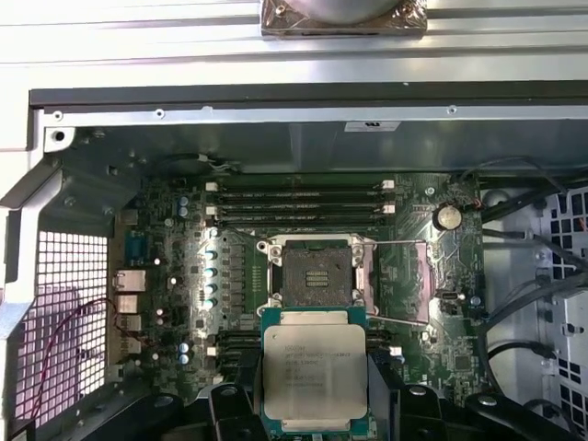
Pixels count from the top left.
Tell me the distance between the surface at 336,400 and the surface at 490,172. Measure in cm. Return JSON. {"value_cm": 26.0}
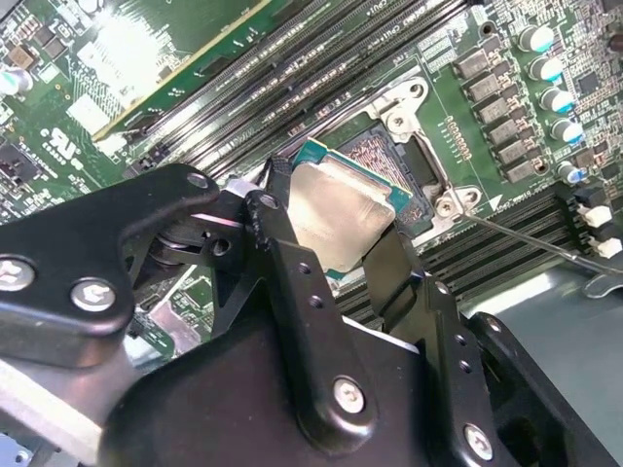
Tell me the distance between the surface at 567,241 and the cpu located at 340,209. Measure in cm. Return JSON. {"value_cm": 12.2}
